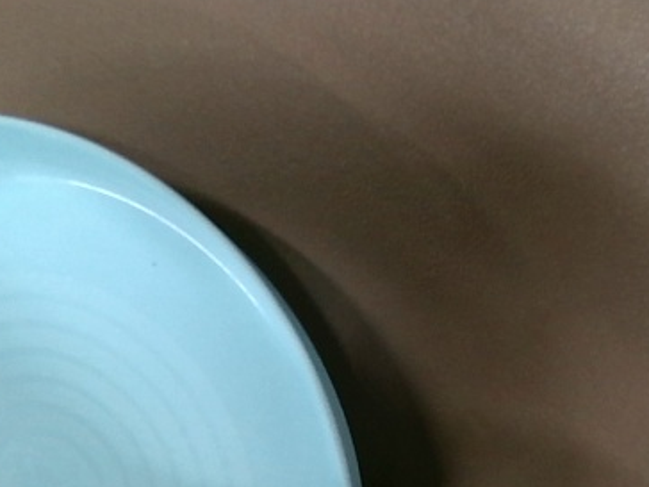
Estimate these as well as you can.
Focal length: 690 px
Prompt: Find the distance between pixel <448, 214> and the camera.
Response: roughly 0.143 meters

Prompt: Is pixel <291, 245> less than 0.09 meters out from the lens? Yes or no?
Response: no

